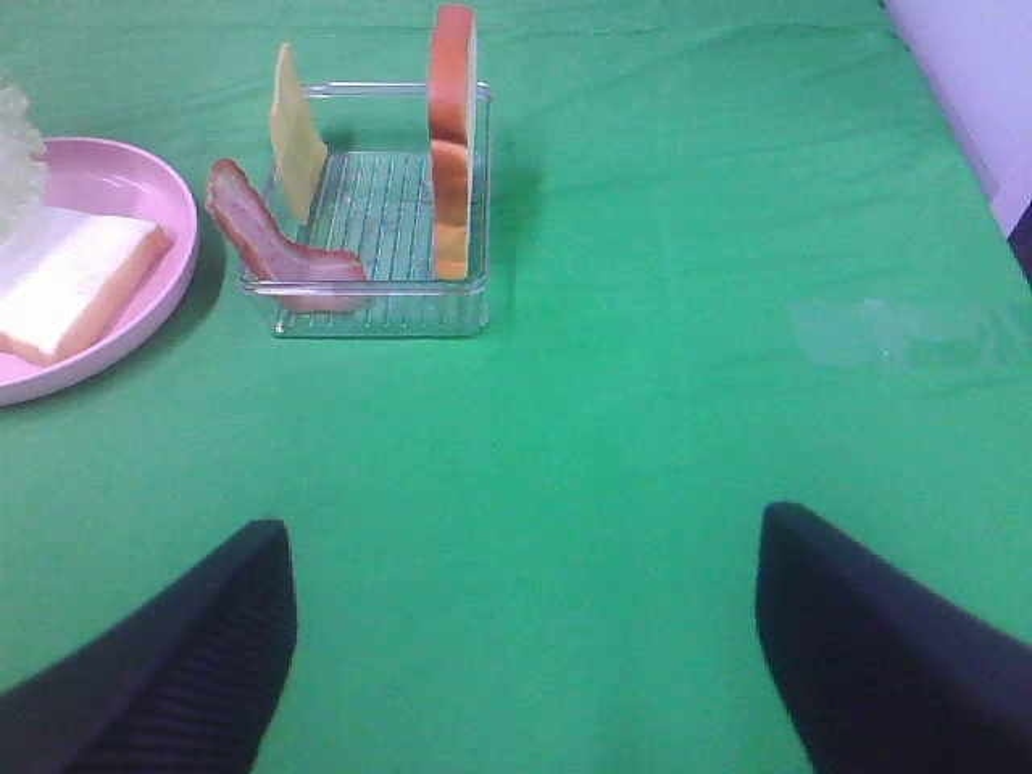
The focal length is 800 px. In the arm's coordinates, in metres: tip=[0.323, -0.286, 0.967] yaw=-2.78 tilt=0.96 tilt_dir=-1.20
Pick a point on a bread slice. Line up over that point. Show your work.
Bread slice: pixel (73, 266)
Where the gripper would land: below the image
Gap right in the image ~ -0.244 m
Gap up in the image ~ 0.261 m
Image right, in the arm's axes = (cos(yaw), sin(yaw)) = (cos(-2.78), sin(-2.78)) = (-0.935, -0.354)
Image up, in the arm's axes = (-sin(yaw), cos(yaw)) = (0.354, -0.935)
Move = gap right * image right + gap up * image up = -0.244 * (-0.935, -0.354) + 0.261 * (0.354, -0.935) = (0.321, -0.158) m
Target = tip + move = (0.323, -0.286) + (0.321, -0.158) = (0.644, -0.444) m
Length of the move = sqrt(0.321**2 + (-0.158)**2) = 0.358 m
Lined up before the move (within 0.02 m)? 0.358 >= 0.02, so no
